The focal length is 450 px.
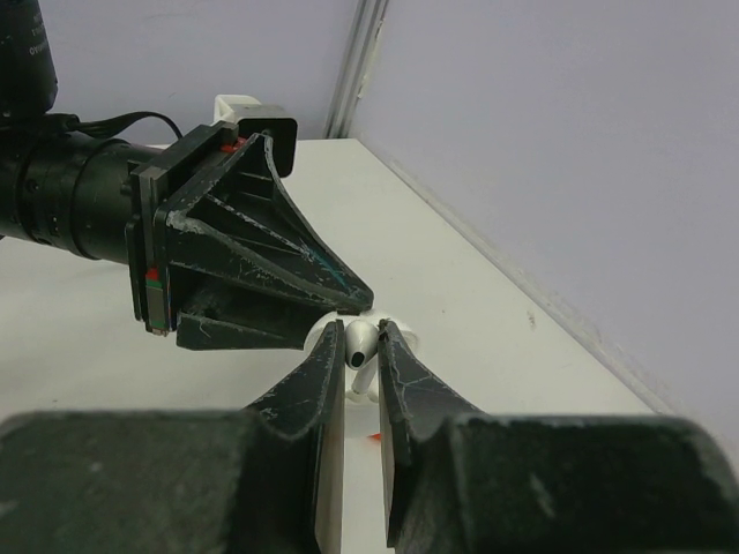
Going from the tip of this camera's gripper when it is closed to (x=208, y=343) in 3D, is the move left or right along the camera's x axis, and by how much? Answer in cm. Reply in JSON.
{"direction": "left", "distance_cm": 6.7}

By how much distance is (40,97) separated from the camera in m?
0.187

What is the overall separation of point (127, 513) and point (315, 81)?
0.787m

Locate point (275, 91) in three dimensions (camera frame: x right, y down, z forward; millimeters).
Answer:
(-148, -295, 708)

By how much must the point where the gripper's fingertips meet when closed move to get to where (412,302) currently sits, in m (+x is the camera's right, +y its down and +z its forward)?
(0.052, 0.011, 0.370)

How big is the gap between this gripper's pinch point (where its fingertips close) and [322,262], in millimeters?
48

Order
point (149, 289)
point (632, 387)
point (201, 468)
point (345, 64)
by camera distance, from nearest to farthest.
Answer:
point (201, 468)
point (149, 289)
point (632, 387)
point (345, 64)

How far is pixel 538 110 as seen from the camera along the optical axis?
1.778 feet

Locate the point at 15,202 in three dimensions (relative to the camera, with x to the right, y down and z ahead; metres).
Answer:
(-0.150, -0.032, 0.189)

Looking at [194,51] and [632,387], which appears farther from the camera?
[194,51]

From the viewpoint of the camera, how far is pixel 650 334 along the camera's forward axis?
0.501m

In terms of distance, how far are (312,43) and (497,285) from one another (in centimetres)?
45.9

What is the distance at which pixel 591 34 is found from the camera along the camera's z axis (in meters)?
0.477

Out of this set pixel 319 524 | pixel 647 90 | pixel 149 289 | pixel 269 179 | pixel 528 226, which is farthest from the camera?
pixel 528 226

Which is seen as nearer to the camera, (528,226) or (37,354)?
(37,354)

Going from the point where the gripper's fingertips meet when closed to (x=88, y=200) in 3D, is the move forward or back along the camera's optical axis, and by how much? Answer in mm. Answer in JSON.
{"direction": "forward", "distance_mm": 39}

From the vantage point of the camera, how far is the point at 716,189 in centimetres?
42.6

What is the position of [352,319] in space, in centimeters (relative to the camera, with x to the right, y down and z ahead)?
(-0.6, 1.5, 16.9)

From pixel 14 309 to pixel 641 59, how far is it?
2.027ft

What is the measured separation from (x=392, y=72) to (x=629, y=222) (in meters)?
0.423

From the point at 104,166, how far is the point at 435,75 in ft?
1.823

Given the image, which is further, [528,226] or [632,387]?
[528,226]

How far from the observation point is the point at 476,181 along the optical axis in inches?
24.95

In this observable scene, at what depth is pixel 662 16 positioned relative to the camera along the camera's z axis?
1.401 ft

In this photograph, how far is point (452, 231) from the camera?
66.5cm

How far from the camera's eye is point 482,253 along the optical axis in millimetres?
644

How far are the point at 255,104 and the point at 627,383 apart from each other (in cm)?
50.7
